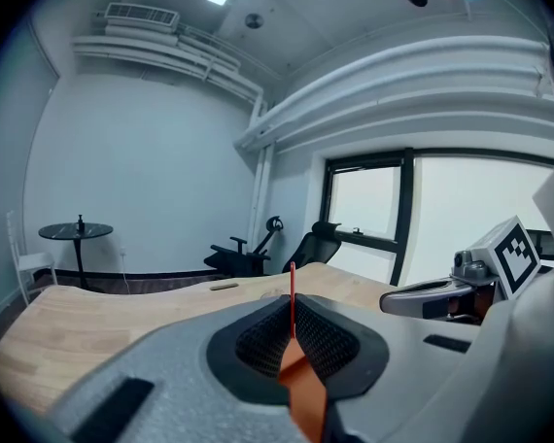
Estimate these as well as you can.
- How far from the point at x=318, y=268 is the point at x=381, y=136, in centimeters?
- About 117.1 cm.
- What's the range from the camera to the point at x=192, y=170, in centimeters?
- About 172.7 cm.
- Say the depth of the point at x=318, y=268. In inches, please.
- About 34.5 in.
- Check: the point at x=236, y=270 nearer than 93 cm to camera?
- Nope.
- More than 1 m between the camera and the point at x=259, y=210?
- Yep.
